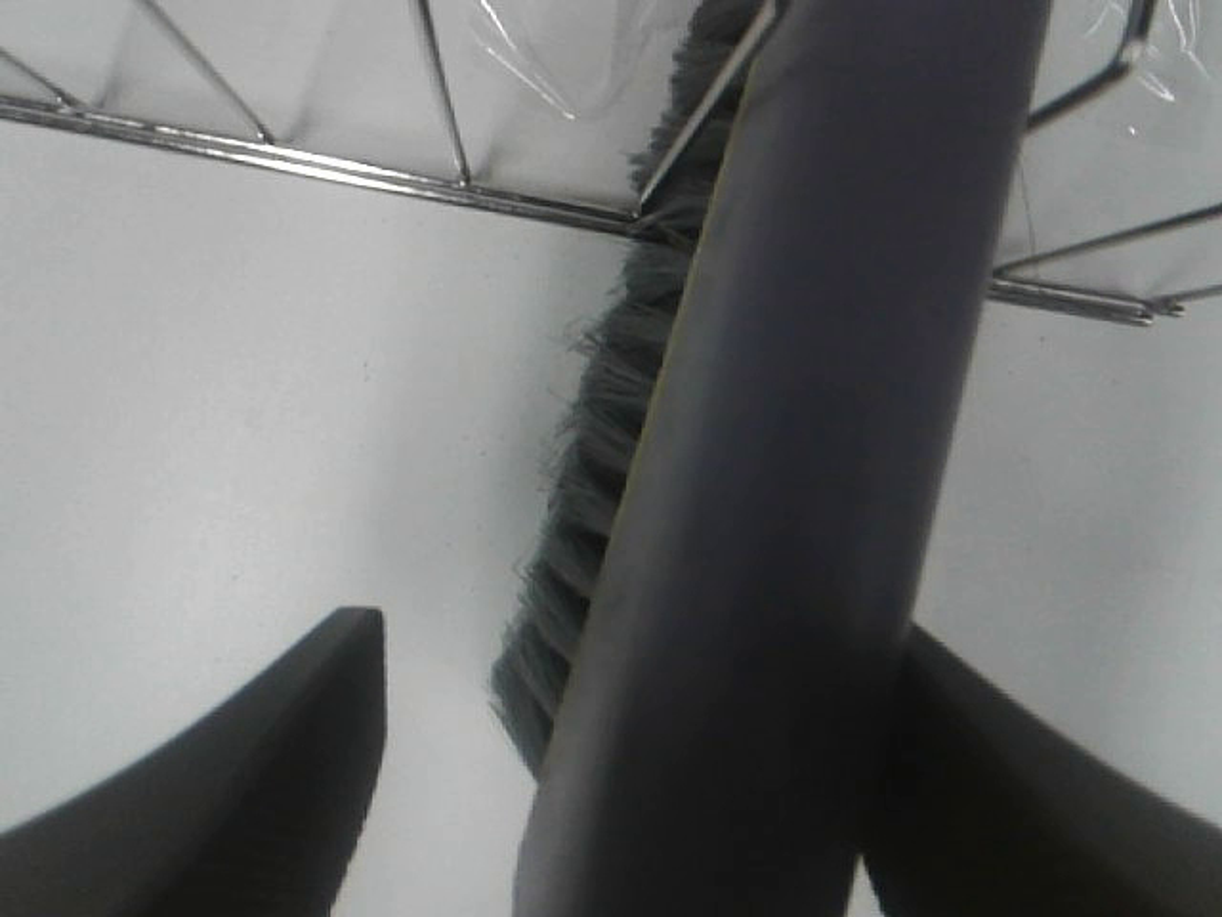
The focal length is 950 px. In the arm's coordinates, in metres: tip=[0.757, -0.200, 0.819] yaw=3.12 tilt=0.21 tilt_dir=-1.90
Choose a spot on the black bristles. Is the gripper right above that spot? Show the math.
Black bristles: pixel (590, 480)
Going straight down, the gripper lands at: (613, 673)
Error right in the picture ~ 0.002 m
Error up in the picture ~ 0.007 m
Picture right, in the arm's axes = (cos(yaw), sin(yaw)) = (cos(3.12), sin(3.12)) = (-1.000, 0.022)
Picture up, in the arm's axes = (-sin(yaw), cos(yaw)) = (-0.022, -1.000)
Move = error right * picture right + error up * picture up = 0.002 * (-1.000, 0.022) + 0.007 * (-0.022, -1.000) = (-0.002, -0.007) m
Goal = tip + move = (0.757, -0.200) + (-0.002, -0.007) = (0.755, -0.207) m
Length of the move = sqrt((-0.002)**2 + (-0.007)**2) = 0.007 m
Lined up (within 0.02 m)? 0.007 < 0.02, so yes
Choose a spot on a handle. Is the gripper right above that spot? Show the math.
Handle: pixel (802, 480)
Going straight down, the gripper lands at: (613, 673)
Error right in the picture ~ 0.017 m
Error up in the picture ~ 0.029 m
Picture right, in the arm's axes = (cos(yaw), sin(yaw)) = (cos(3.12), sin(3.12)) = (-1.000, 0.022)
Picture up, in the arm's axes = (-sin(yaw), cos(yaw)) = (-0.022, -1.000)
Move = error right * picture right + error up * picture up = 0.017 * (-1.000, 0.022) + 0.029 * (-0.022, -1.000) = (-0.018, -0.029) m
Goal = tip + move = (0.757, -0.200) + (-0.018, -0.029) = (0.739, -0.229) m
Length of the move = sqrt((-0.018)**2 + (-0.029)**2) = 0.034 m
Lined up (within 0.02 m)? 0.034 >= 0.02, so no
